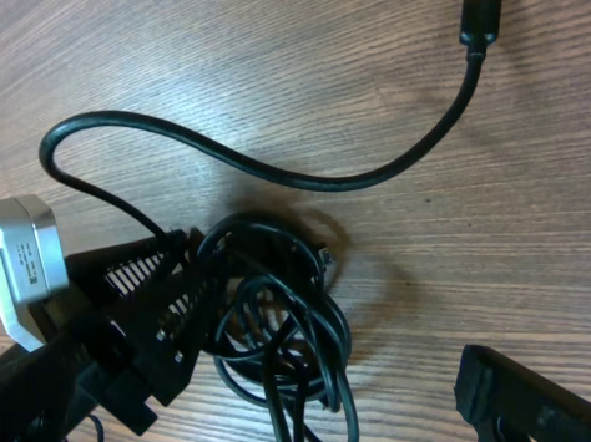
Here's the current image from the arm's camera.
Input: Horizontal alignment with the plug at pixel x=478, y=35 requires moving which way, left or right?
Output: right
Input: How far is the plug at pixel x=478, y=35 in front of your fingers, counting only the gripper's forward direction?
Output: about 4.4 in
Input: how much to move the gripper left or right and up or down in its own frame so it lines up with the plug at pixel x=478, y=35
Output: 3.3 in right, then 2.8 in up
